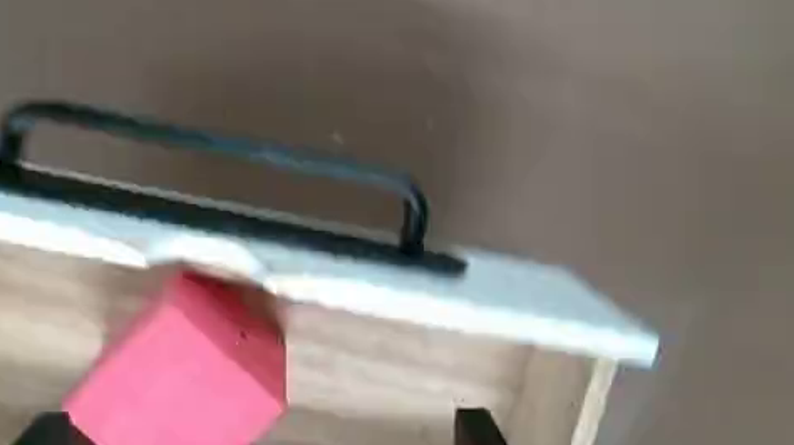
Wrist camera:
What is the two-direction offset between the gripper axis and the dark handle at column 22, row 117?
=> left: 0.098 m, up: 0.070 m
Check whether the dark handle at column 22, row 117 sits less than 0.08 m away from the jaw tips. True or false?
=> false
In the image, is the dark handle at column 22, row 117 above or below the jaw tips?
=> above
